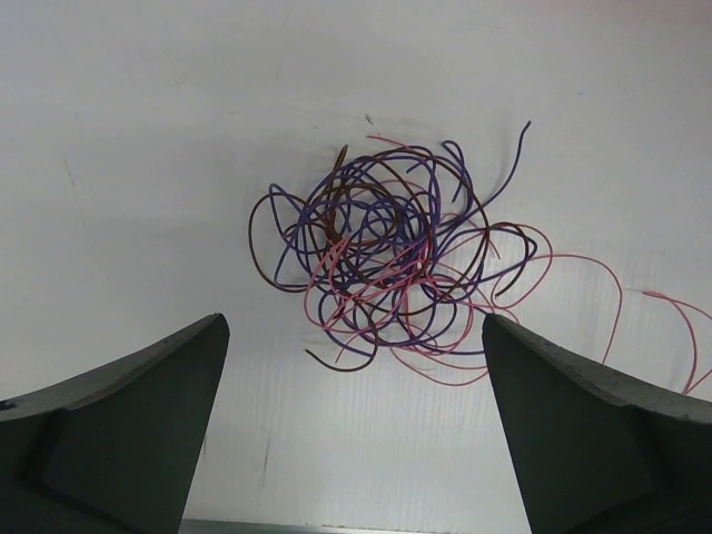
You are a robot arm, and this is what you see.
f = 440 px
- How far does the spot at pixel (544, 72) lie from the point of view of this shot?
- 0.270 m
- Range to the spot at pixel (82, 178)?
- 0.271 m
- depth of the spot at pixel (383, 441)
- 0.296 m
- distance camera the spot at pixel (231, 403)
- 0.291 m
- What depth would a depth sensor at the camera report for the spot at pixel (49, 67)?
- 0.265 m
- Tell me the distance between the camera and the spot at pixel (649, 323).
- 0.289 m
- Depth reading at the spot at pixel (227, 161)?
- 0.272 m
